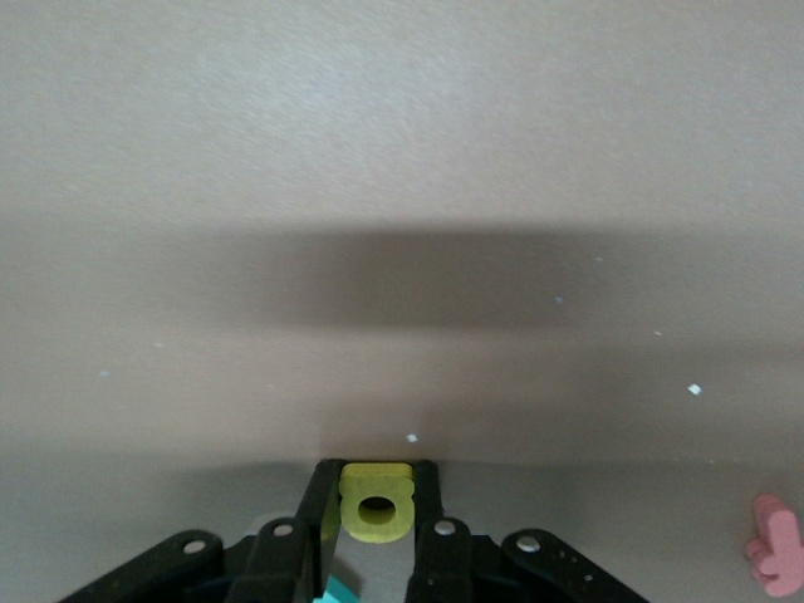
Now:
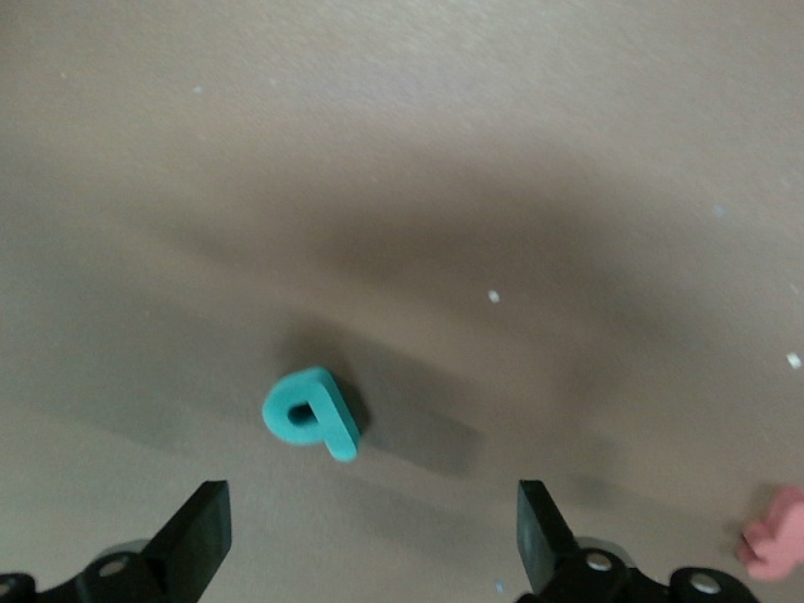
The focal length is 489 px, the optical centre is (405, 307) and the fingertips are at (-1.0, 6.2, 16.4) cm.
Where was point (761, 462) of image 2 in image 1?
[723, 486]
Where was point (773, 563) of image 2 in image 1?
[784, 577]
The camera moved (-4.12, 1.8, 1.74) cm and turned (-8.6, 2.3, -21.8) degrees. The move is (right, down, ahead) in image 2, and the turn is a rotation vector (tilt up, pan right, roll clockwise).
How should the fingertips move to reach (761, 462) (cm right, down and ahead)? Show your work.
Match in image 1: (723, 486)
Lens distortion: small
Without the rotation = (723, 486) rotated by (8.6, -2.3, 21.8) degrees = (611, 497)
Parallax in x = 611 − 761 = -150 px
Pixels from centre = 611 − 405 = 206 px
Depth = (focal length × move right − pixels from centre × move ahead) ÷ parallax = (489 × (-4.12) − 206 × 1.74) ÷ (-150) = (-2014.68 − 358.44) ÷ (-150) = -2373.12 ÷ (-150) = 15.8 cm
Right of the camera ≈ 11.7 cm
Down from the camera ≈ 5.1 cm
Offset = (right, down, depth) − fingertips = (11.7, 5.1, 15.8) − (-1.0, 6.2, 16.4) = (12.7, -1.1, -0.6) cm
Would closing now pinch that exact spot? no
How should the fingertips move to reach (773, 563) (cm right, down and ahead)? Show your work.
Match in image 1: (784, 577)
Lens distortion: small
Without the rotation = (784, 577) rotated by (8.6, -2.3, 21.8) degrees = (625, 586)
Parallax in x = 625 − 773 = -148 px
Pixels from centre = 625 − 405 = 220 px
Depth = (focal length × move right − pixels from centre × move ahead) ÷ parallax = (489 × (-4.12) − 220 × 1.74) ÷ (-148) = (-2014.68 − 382.8) ÷ (-148) = -2397.48 ÷ (-148) = 16.2 cm
Right of the camera = (x − centre x) × depth ÷ focal length = (773 − 405) × 16.2 ÷ 489 = 12.2 cm
Down from the camera = (y − centre y) × depth ÷ focal length = (563 − 307) × 16.2 ÷ 489 = 8.5 cm
Offset = (right, down, depth) − fingertips = (12.2, 8.5, 16.2) − (-1.0, 6.2, 16.4) = (13.2, 2.3, -0.2) cm
Would closing now pinch that exact spot? no
